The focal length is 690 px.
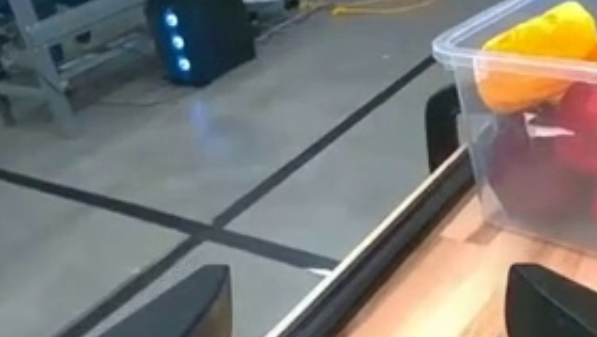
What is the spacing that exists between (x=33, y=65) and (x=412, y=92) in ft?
6.227

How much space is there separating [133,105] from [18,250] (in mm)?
1334

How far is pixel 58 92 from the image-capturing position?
11.415ft

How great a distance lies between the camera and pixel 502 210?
20.28 inches

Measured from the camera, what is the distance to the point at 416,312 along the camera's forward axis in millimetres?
462

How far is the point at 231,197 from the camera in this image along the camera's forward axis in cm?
250.1

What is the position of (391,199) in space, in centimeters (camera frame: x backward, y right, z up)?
(-225.4, 30.4, -10.1)

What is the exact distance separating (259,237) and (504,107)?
1799 millimetres

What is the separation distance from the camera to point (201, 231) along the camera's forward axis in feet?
7.614

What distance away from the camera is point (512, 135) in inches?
18.37

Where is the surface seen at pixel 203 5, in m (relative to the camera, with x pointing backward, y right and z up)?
(-3.685, -0.502, 0.865)

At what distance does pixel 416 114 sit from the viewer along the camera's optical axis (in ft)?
9.299

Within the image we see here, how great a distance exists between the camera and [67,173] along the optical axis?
3.030 metres

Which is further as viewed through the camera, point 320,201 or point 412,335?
point 320,201

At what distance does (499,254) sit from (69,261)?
2064 mm

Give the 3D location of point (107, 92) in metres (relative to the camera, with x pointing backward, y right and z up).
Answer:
(-3.936, -1.077, 0.427)

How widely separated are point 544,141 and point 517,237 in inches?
3.69

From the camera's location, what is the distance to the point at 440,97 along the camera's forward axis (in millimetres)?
693

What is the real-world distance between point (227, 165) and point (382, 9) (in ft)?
6.558
